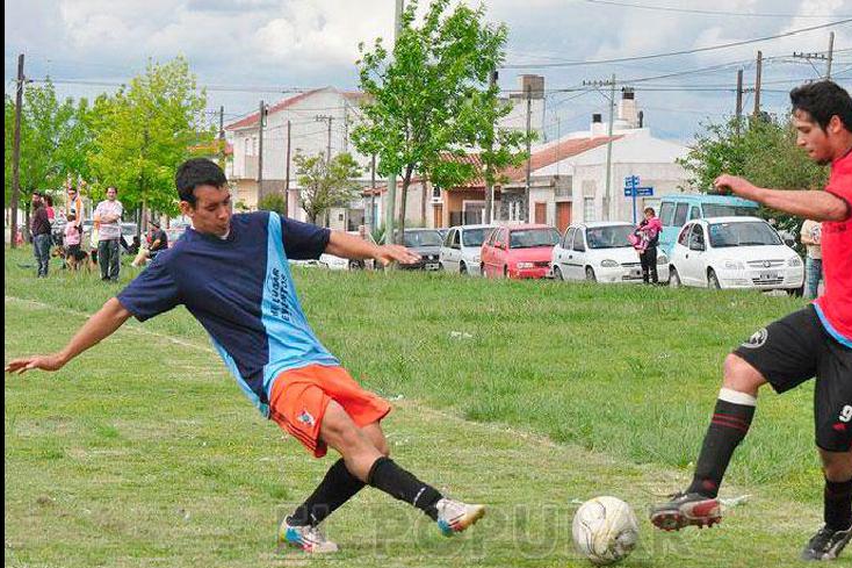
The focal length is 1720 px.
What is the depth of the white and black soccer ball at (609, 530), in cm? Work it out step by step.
Edge pixels: (605, 495), (605, 565)
True size ≈ 27.5 cm
Size in the image = 565 − 495 = 70 px
Depth = focal length × true size / size in the image = 1720 × 27.5 / 70 = 675.7 cm
